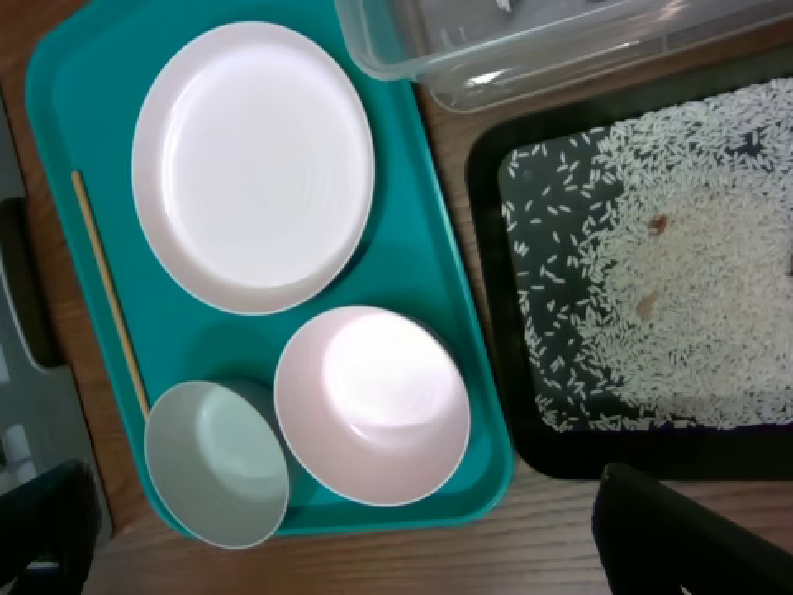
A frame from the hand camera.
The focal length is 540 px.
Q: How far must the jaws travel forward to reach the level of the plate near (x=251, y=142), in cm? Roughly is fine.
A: 30 cm in the pointing direction.
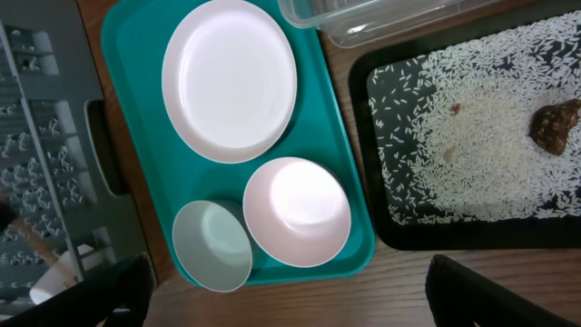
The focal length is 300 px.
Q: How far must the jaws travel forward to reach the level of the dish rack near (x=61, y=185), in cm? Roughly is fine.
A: 27 cm in the pointing direction.
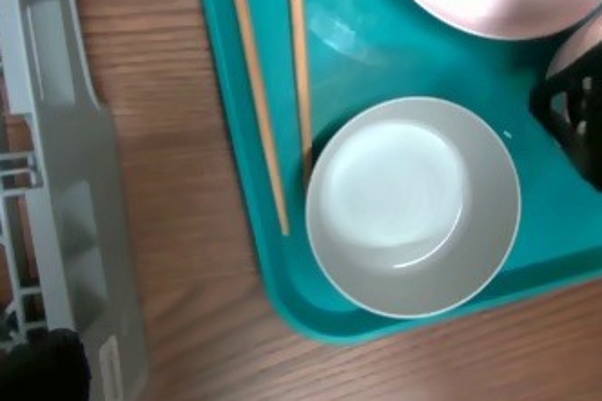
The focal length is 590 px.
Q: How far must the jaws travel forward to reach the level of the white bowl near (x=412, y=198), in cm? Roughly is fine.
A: 24 cm in the pointing direction.
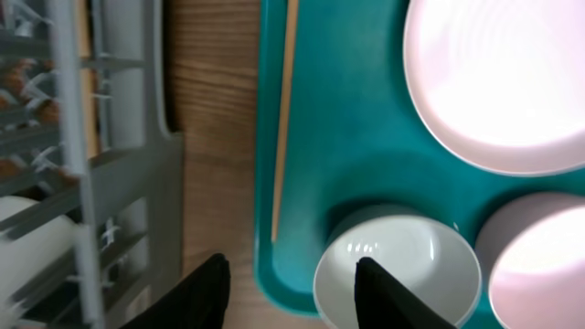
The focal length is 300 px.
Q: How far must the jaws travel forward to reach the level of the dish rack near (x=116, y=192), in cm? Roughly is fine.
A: 8 cm in the pointing direction.
